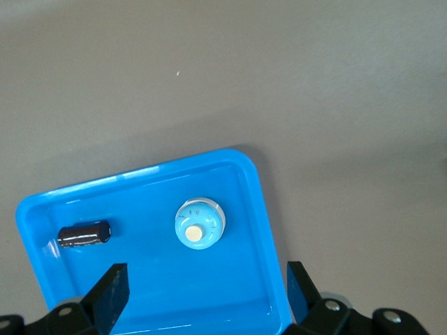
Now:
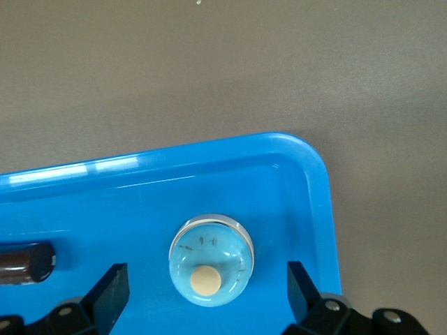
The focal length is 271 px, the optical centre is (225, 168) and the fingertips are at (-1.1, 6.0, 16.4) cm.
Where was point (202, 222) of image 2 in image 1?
[192, 202]
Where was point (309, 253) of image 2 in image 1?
[253, 218]
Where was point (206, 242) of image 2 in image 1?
[193, 212]
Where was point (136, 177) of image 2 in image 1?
[153, 179]
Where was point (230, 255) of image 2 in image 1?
[207, 219]
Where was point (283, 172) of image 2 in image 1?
[235, 172]
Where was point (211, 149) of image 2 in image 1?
[191, 162]
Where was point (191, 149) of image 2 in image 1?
[180, 163]
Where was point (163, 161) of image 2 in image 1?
[165, 170]
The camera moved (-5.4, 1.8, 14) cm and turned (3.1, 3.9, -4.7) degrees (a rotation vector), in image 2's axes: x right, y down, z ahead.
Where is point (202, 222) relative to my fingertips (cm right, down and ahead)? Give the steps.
In image 1: (192, 202)
Lens distortion: small
Corrected for the turn = (192, 202) rotated by (-3.1, -3.9, 4.7) degrees = (169, 214)
Shift in x = 169 − 202 = -33 px
Pixels from centre = 169 − 225 = -56 px
Depth = (focal length × move right − pixels from centre × move ahead) / shift = (271 × (-5.4) − (-56) × 14) / (-33) = (-1463.4 − (-784)) / (-33) = -679.4 / (-33) = 20.6 cm
Right of the camera = (x − centre x) × depth / focal length = (202 − 225) × 20.6 / 271 = -1.7 cm
Down from the camera = (y − centre y) × depth / focal length = (222 − 168) × 20.6 / 271 = 4.1 cm
Offset = (right, down, depth) − fingertips = (-1.7, 4.1, 20.6) − (-1.1, 6.0, 16.4) = (-0.6, -1.9, 4.2) cm
Would closing now pinch that exact spot? no
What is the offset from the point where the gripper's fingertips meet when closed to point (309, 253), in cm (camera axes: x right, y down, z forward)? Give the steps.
In image 1: (253, 218)
Lens distortion: small
Corrected for the turn = (253, 218) rotated by (-3.1, -3.9, 4.7) degrees = (230, 234)
Shift in x = 230 − 309 = -79 px
Pixels from centre = 230 − 225 = 5 px
Depth = (focal length × move right − pixels from centre × move ahead) / shift = (271 × (-5.4) − 5 × 14) / (-79) = (-1463.4 − 70) / (-79) = -1533.4 / (-79) = 19.4 cm
Right of the camera = (x − centre x) × depth / focal length = (309 − 225) × 19.4 / 271 = 6.0 cm
Down from the camera = (y − centre y) × depth / focal length = (253 − 168) × 19.4 / 271 = 6.1 cm
Offset = (right, down, depth) − fingertips = (6.0, 6.1, 19.4) − (-1.1, 6.0, 16.4) = (7.1, 0.1, 3.0) cm
Would closing now pinch that exact spot? no
